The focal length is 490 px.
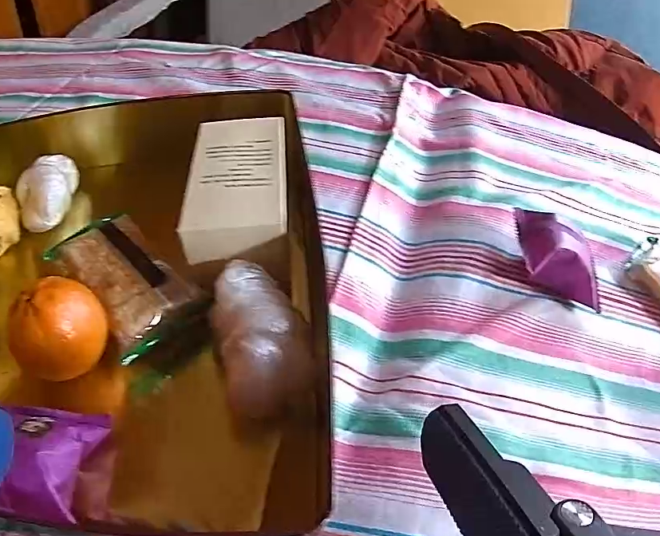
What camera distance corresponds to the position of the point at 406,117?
0.394 meters

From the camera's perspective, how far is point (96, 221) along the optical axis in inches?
10.46

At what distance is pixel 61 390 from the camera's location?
0.206 m

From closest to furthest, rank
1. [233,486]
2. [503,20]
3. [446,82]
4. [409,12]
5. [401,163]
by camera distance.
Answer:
[233,486] < [401,163] < [446,82] < [409,12] < [503,20]

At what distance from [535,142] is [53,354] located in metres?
0.389

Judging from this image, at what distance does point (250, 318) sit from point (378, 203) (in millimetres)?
146

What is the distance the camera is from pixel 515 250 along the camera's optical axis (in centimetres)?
29.4

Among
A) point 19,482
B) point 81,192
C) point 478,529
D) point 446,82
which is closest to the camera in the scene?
point 478,529

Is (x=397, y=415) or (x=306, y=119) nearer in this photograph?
(x=397, y=415)

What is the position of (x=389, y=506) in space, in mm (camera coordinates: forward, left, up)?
(184, -29, -96)

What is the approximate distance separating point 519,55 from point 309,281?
454 mm

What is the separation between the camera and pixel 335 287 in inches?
10.23

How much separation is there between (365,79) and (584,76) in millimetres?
287

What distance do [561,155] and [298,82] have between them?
0.242 metres

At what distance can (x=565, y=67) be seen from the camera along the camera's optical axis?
19.70 inches

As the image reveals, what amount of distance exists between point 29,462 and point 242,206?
0.144 m

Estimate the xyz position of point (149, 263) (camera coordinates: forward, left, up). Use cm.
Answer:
(23.6, 9.1, 0.2)

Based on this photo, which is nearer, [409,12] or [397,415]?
[397,415]

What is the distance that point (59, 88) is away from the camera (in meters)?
0.436

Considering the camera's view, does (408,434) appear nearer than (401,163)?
Yes

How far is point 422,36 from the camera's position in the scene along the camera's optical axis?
1.846ft

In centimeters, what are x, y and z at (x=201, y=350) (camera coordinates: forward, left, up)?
(22.9, 6.1, -4.0)

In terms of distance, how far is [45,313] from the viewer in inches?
7.00
